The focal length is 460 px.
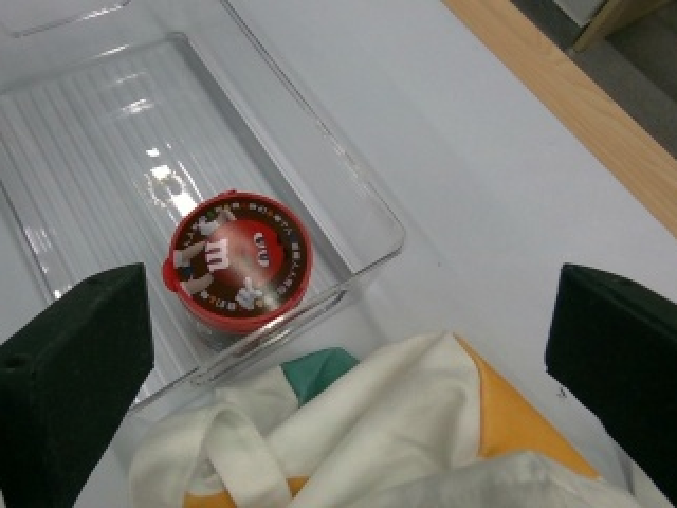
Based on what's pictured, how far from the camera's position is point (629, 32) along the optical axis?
57.53 inches

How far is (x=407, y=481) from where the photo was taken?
0.633 ft

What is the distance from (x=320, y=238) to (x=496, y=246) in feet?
0.41

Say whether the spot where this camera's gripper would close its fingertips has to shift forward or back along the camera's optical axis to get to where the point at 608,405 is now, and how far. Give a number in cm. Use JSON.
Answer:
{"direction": "back", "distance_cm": 2.9}

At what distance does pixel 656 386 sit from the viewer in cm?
7.3

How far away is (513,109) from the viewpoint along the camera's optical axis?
0.39 metres

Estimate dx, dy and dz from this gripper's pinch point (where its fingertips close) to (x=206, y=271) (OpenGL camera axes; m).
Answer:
(-0.059, -0.001, -0.084)

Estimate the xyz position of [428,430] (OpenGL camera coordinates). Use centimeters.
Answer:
(3.9, -7.7, -20.3)

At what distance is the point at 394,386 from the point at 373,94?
0.24 metres

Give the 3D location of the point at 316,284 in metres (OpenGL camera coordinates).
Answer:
(-0.014, -0.019, -0.288)

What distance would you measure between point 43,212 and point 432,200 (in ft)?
0.84

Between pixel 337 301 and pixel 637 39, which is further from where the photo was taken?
pixel 637 39

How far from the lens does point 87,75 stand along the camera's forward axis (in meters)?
0.32

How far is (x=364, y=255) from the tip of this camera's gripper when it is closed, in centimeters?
19.2

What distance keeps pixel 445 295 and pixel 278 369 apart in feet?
0.40

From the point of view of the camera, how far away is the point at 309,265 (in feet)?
0.69

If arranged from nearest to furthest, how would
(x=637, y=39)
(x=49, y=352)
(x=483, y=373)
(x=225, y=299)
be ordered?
(x=49, y=352)
(x=225, y=299)
(x=483, y=373)
(x=637, y=39)

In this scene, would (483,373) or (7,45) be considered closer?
(483,373)

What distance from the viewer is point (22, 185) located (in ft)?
0.91

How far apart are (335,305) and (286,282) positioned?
0.09 m

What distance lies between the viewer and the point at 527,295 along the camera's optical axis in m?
0.32

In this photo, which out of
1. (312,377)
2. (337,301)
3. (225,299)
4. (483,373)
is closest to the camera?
(225,299)

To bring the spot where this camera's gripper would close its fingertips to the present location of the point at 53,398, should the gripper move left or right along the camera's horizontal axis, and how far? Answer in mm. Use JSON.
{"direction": "left", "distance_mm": 41}

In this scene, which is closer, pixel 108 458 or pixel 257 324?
pixel 257 324

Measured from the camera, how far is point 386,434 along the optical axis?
202mm

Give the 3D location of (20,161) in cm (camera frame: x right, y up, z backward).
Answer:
(-20.5, 6.0, -28.3)

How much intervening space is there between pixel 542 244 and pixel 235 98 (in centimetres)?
24.5
